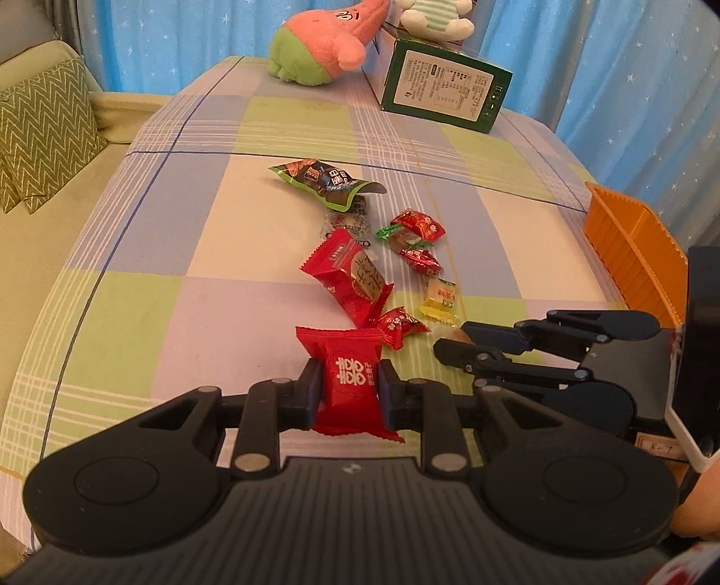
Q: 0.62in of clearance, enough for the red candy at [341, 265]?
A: Nope
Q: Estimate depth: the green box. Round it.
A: ~17in
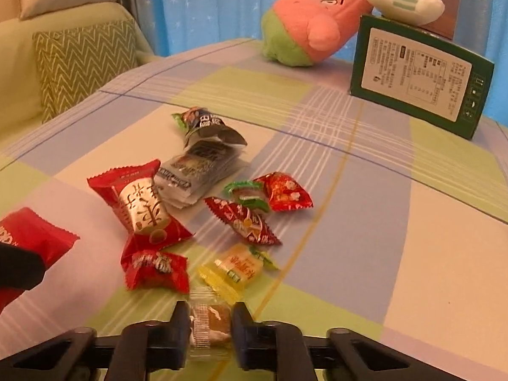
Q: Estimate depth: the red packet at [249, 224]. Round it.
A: ~8in
